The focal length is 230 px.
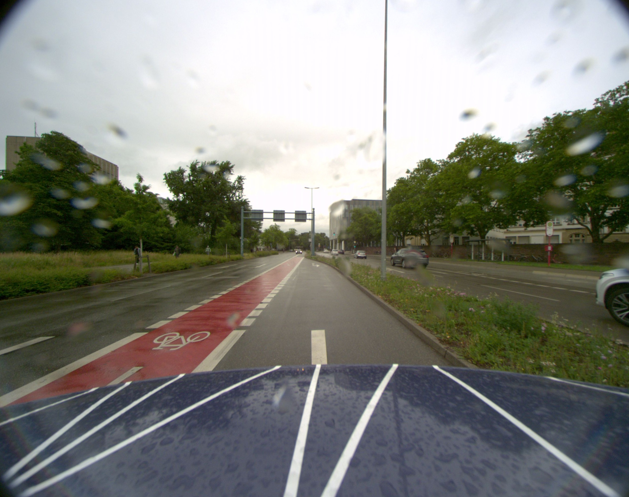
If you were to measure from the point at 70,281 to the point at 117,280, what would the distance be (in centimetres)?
286

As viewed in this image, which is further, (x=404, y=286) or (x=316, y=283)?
(x=316, y=283)

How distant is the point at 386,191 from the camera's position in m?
9.34

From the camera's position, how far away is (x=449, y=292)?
6581mm

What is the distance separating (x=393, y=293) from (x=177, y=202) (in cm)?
4155

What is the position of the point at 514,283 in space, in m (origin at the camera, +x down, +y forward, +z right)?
(1.79, 11.34, 10.19)

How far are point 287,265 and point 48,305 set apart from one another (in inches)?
633

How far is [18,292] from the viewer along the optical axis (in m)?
7.65

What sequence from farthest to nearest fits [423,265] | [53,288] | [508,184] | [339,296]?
1. [508,184]
2. [423,265]
3. [53,288]
4. [339,296]

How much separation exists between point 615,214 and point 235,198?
52329 millimetres

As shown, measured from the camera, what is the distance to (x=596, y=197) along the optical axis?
1838 cm

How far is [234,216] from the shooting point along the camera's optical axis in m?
48.9

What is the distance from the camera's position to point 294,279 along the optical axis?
40.6 ft

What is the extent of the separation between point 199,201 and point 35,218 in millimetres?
22437

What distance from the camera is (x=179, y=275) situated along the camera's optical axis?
16.1 m

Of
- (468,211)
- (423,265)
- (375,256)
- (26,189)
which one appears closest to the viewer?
(423,265)

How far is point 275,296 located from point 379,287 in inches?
150

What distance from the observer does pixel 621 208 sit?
18322 mm

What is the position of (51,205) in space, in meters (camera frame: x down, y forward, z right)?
(-3.47, 18.82, -21.22)

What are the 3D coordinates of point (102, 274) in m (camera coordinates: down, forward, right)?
(1.20, 10.73, -9.81)

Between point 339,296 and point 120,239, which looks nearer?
point 339,296

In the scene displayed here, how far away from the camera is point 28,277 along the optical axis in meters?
8.29

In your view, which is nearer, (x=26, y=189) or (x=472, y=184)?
(x=26, y=189)
